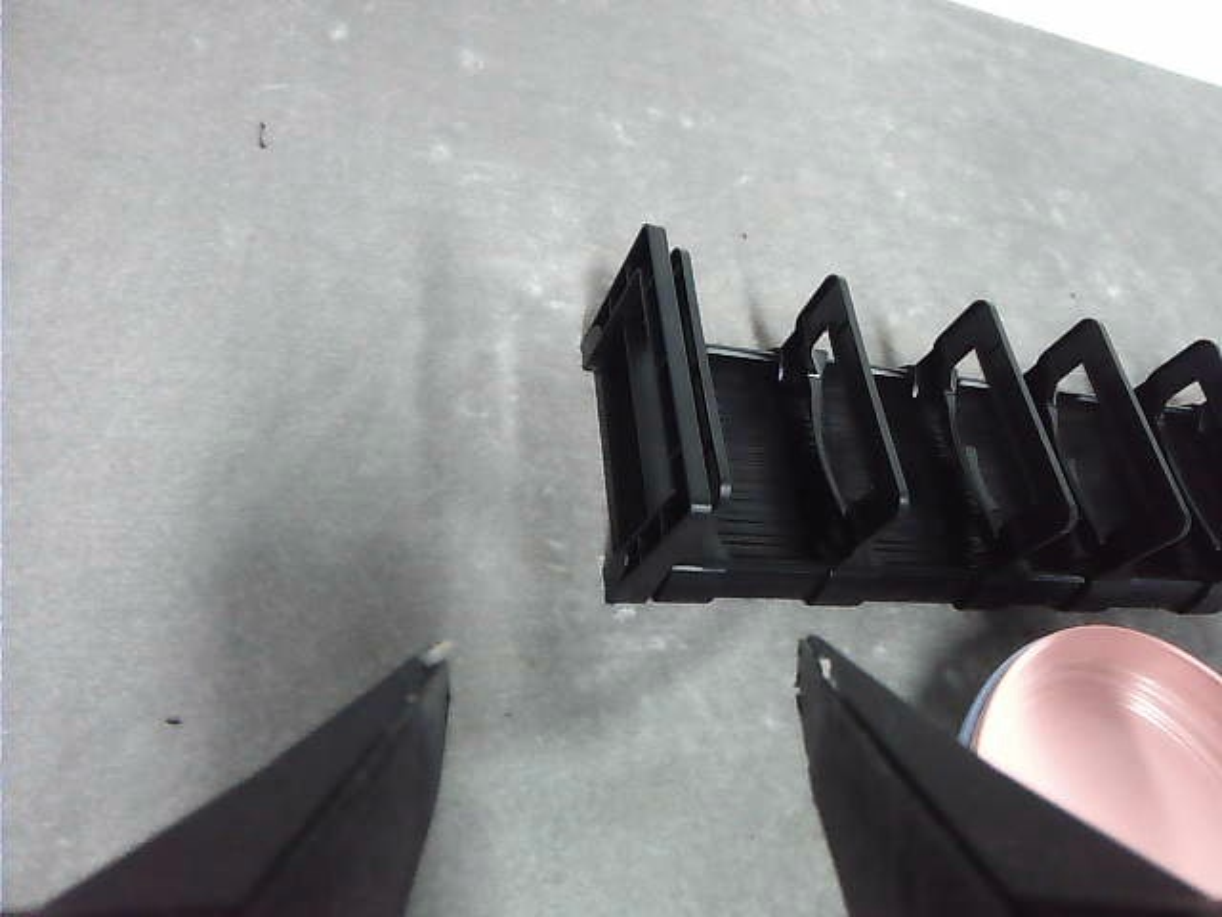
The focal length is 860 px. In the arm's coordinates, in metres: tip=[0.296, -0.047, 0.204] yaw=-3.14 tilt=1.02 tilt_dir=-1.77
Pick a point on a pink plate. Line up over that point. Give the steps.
Pink plate: at (1100, 717)
Going straight down, the gripper lands at: (444, 896)
Offset right in the picture ≈ 0.265 m
Offset up in the picture ≈ 0.081 m
Picture right, in the arm's axes = (cos(yaw), sin(yaw)) = (cos(-3.14), sin(-3.14)) = (-1.000, -0.002)
Picture up, in the arm's axes = (-sin(yaw), cos(yaw)) = (0.002, -1.000)
Move = offset right * picture right + offset up * picture up = 0.265 * (-1.000, -0.002) + 0.081 * (0.002, -1.000) = (-0.265, -0.082) m
Target = tip + move = (0.296, -0.047) + (-0.265, -0.082) = (0.031, -0.129) m
Distance to move = sqrt((-0.265)^2 + (-0.082)^2) = 0.277 m
Lined up before the move (within 0.02 m)? 0.277 >= 0.02, so no
